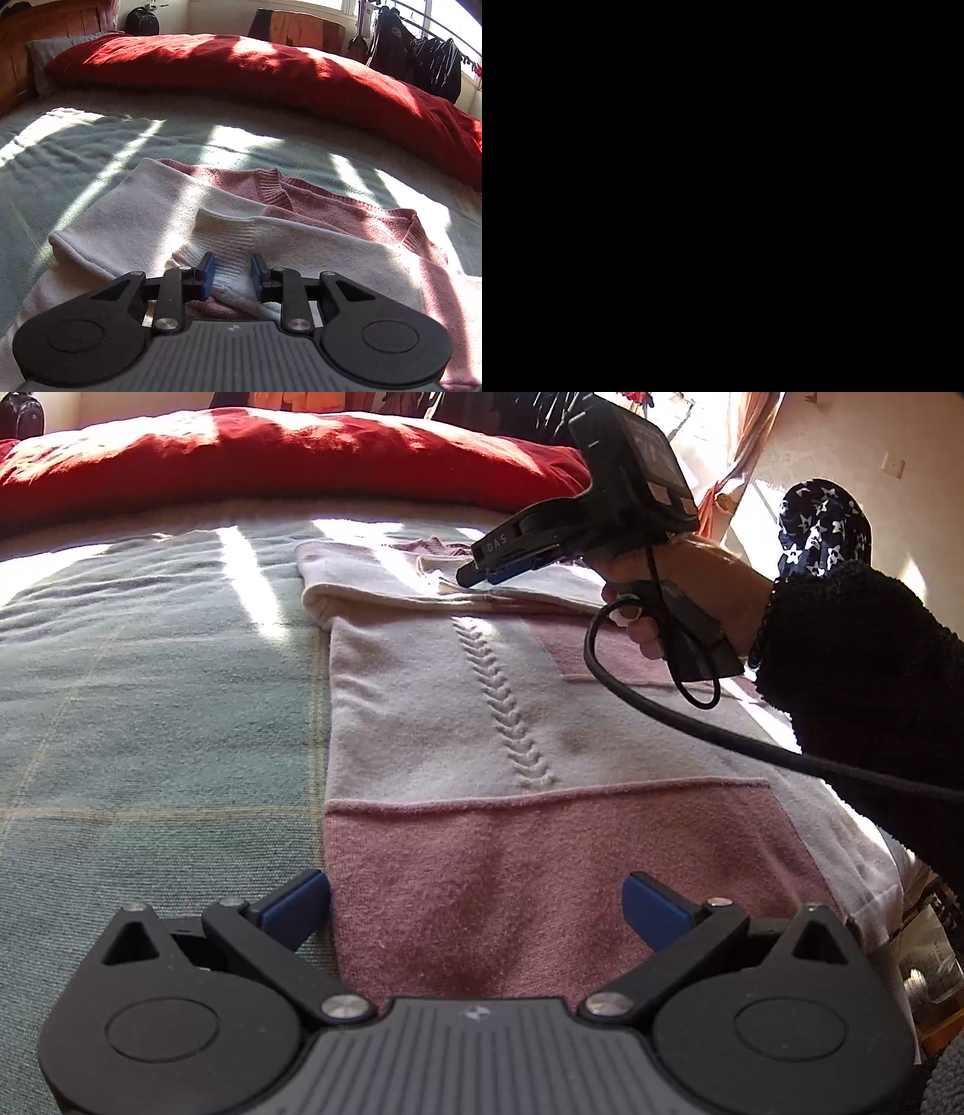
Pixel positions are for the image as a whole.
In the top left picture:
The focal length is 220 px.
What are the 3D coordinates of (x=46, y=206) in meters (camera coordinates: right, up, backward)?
(-0.233, 0.000, -0.208)

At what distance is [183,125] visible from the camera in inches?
14.84

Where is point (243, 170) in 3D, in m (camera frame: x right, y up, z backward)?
(0.012, 0.043, -0.260)

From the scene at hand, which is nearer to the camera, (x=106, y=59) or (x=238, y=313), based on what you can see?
(x=238, y=313)

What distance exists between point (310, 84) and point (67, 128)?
1.734ft

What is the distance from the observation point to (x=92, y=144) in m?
0.32

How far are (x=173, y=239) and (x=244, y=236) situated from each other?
0.06 metres

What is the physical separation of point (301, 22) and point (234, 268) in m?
1.61

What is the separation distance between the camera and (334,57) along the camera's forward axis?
51.2cm

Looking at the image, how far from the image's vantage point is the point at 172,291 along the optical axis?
0.250 ft

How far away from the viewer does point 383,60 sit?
2.658 feet

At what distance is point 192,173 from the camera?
0.829 feet

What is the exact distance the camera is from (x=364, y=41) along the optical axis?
3.481 ft

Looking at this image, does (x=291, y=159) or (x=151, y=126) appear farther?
(x=151, y=126)

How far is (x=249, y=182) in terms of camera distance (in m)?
0.25

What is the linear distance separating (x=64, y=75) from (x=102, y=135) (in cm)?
67.0

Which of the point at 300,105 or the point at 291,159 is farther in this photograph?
the point at 300,105
